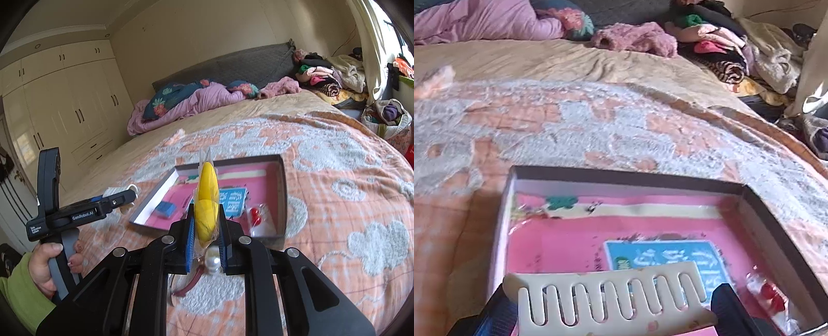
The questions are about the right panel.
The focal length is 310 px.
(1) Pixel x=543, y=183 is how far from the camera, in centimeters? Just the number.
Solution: 33.7
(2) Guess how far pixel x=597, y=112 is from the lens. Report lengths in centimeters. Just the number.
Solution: 60.8
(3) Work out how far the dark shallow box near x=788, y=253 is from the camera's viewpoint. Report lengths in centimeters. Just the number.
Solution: 30.4
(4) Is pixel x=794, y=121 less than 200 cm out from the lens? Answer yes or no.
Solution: yes
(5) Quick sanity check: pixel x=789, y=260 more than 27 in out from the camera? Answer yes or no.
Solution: no
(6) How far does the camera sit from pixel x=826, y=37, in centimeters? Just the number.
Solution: 143.4
